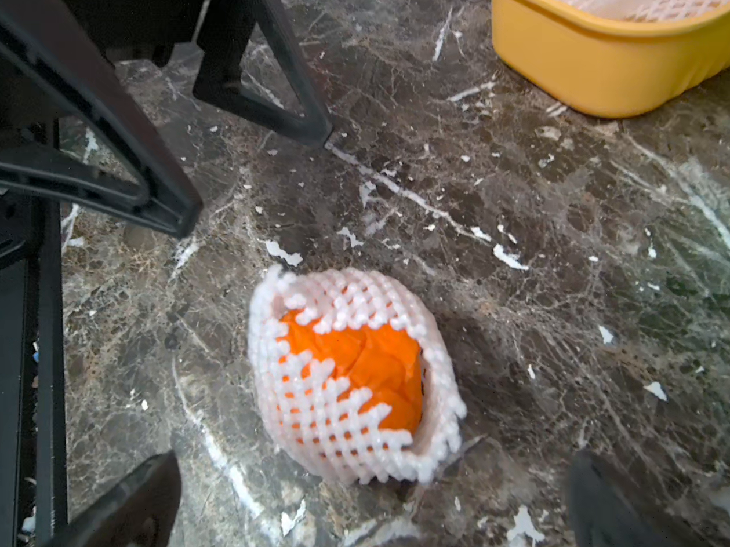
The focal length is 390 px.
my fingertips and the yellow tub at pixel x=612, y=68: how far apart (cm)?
24.5 cm
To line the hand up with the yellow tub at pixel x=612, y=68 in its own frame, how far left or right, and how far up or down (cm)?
right: 14.0 cm, then up: 7.5 cm
